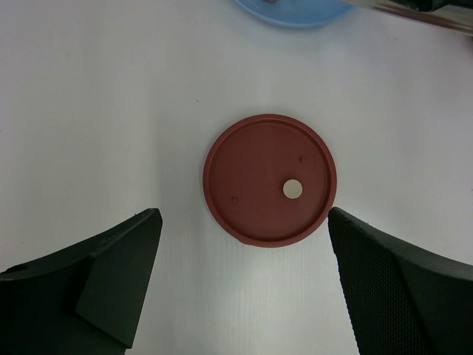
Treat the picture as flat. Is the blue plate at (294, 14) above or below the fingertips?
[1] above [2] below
[1] above
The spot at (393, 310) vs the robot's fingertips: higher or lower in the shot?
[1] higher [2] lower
[2] lower
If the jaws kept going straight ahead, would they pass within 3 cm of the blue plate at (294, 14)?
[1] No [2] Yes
[1] No
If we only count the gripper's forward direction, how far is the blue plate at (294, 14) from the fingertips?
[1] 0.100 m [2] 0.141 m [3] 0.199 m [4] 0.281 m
[4] 0.281 m
